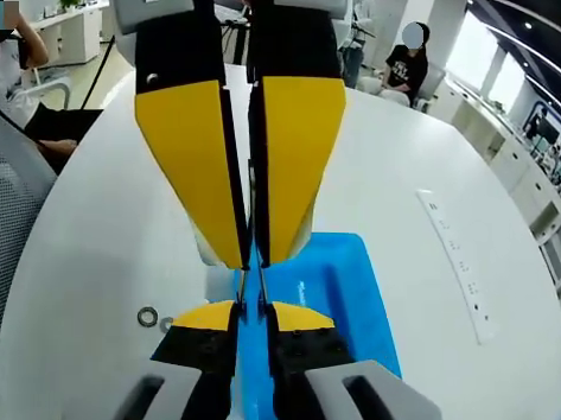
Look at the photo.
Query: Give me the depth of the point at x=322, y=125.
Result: 5.8 centimetres
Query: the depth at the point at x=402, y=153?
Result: 49.9 centimetres
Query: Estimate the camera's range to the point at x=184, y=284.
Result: 21.2 centimetres
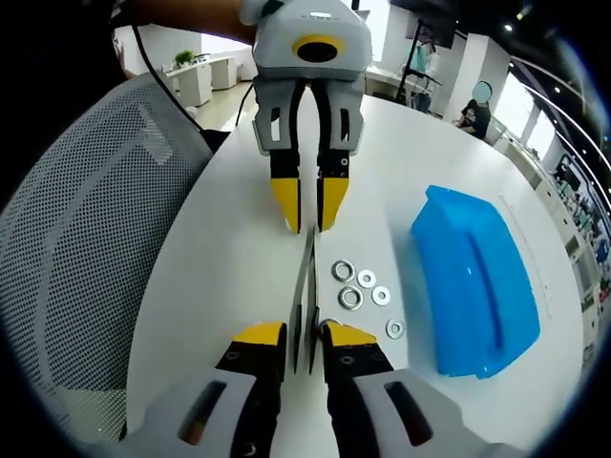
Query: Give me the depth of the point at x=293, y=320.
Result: 13.1 centimetres
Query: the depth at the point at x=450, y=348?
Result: 10.4 centimetres
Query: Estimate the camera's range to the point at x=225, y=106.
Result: 226.3 centimetres
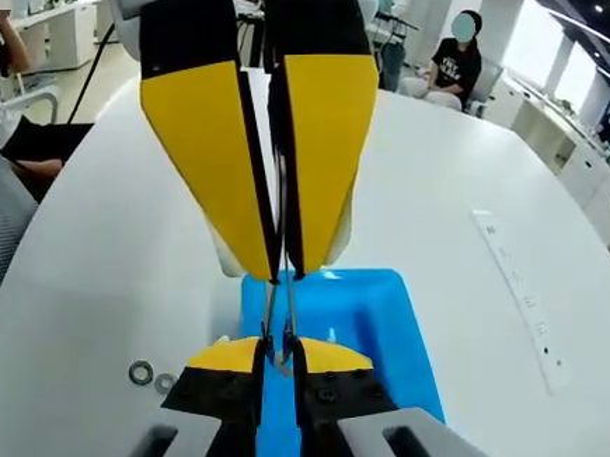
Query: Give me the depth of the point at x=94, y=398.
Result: 14.6 centimetres
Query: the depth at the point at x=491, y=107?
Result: 243.7 centimetres
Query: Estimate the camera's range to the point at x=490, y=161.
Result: 56.2 centimetres
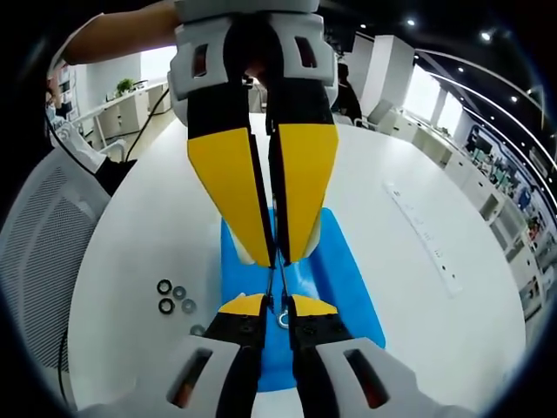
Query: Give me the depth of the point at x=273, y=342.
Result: 14.2 centimetres
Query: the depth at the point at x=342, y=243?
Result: 17.8 centimetres
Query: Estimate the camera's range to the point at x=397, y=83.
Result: 262.8 centimetres
